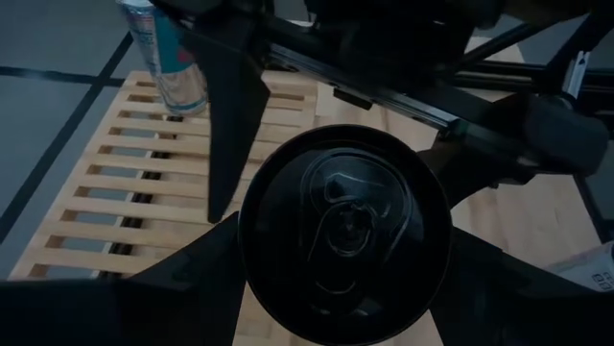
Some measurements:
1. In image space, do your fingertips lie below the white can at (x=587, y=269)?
No.
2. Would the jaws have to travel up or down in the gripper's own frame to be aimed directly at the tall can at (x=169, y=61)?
up
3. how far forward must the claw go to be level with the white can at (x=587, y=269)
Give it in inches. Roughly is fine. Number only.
7
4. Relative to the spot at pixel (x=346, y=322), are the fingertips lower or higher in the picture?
Higher.
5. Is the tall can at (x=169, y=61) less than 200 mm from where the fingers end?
No.
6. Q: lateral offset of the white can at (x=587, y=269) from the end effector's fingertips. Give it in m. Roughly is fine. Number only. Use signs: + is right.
0.29
